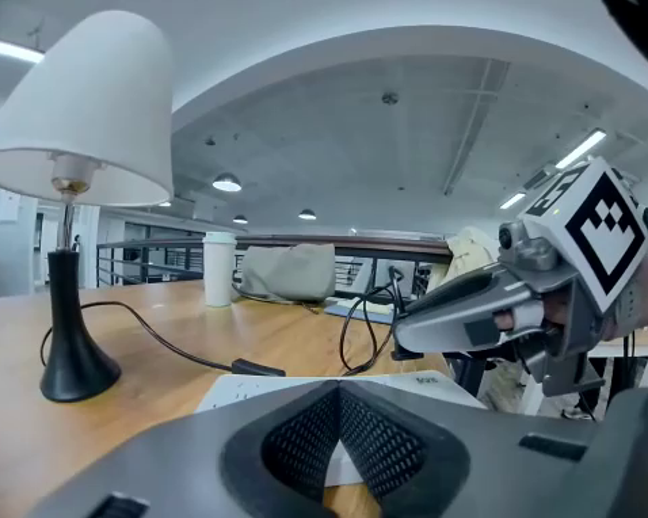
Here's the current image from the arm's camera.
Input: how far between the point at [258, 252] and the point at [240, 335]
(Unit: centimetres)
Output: Around 41.4 cm, point to point.
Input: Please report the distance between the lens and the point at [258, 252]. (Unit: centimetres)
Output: Roughly 69.8 cm.
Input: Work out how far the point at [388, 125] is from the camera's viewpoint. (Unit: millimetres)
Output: Close to 2954 mm.
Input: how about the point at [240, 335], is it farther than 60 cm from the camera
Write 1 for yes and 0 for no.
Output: 0
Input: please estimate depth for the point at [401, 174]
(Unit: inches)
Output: About 170.8 in from the camera.
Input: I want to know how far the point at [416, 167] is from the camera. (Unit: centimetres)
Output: It's roughly 400.2 cm from the lens.
